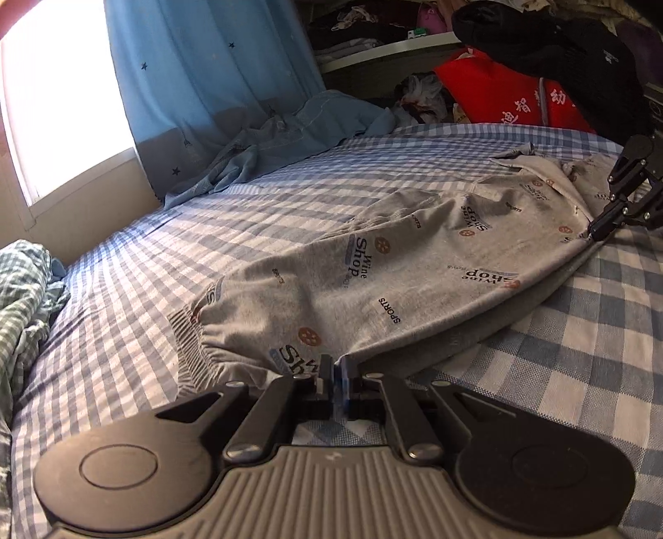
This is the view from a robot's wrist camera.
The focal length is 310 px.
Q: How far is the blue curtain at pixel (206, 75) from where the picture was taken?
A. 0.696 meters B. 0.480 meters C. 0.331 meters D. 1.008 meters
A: D
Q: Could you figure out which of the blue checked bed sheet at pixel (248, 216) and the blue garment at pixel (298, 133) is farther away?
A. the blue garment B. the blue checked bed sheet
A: A
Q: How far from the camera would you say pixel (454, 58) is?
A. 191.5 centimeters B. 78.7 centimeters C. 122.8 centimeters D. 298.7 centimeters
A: B
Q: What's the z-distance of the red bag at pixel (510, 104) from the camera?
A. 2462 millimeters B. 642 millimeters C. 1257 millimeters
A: B
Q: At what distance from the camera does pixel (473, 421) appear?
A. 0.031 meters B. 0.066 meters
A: B
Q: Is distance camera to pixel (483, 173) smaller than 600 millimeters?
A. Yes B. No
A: A
